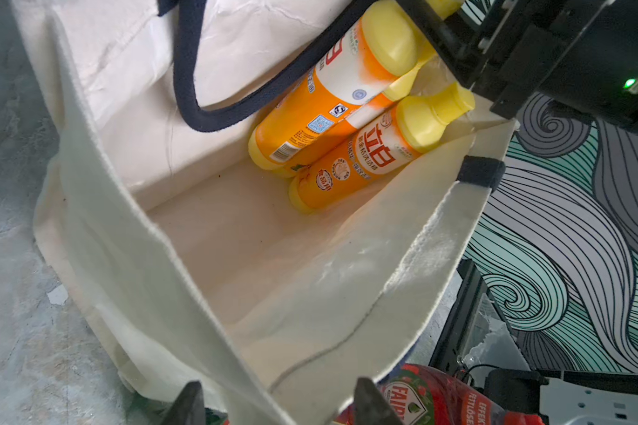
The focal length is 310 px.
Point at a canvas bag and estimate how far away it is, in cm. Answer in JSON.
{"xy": [139, 220], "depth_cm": 8.8}
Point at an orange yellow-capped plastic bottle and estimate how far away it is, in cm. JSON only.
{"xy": [403, 133], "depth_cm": 29.3}
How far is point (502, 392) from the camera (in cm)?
39.9
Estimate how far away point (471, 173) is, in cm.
25.0
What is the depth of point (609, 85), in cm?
17.4
